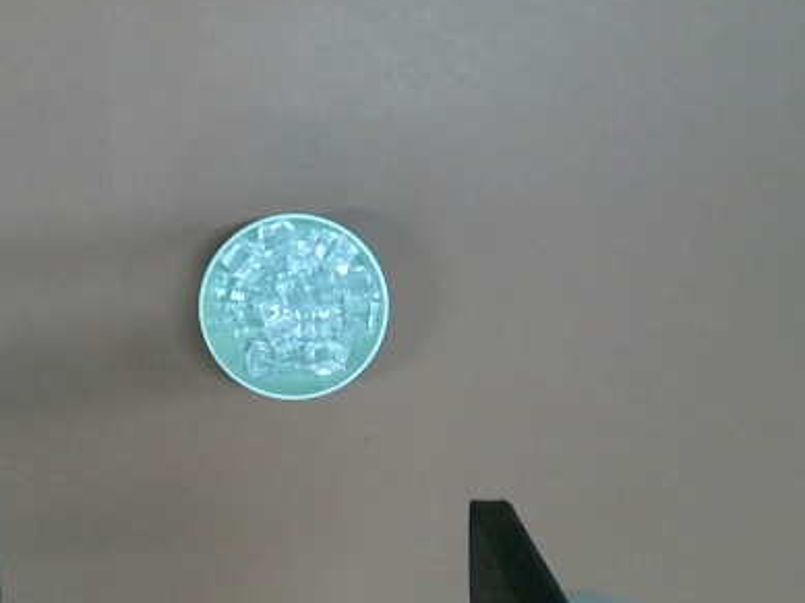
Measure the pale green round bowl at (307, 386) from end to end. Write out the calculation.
True span ~ 13.5 cm
Opposite edges: (199, 306), (390, 306)
Apparent span = 390 - 199 = 191 px
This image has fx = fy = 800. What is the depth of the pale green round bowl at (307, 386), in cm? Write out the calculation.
Depth = focal length * true span / apparent span = 800 * 13.5 / 191 = 56.5 cm
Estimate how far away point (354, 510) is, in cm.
64.1
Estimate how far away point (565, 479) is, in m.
0.640
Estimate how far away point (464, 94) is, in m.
0.600
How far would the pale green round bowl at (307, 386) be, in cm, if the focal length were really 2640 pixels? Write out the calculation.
Depth = focal length * true span / apparent span = 2640 * 13.5 / 191 = 186.6 cm
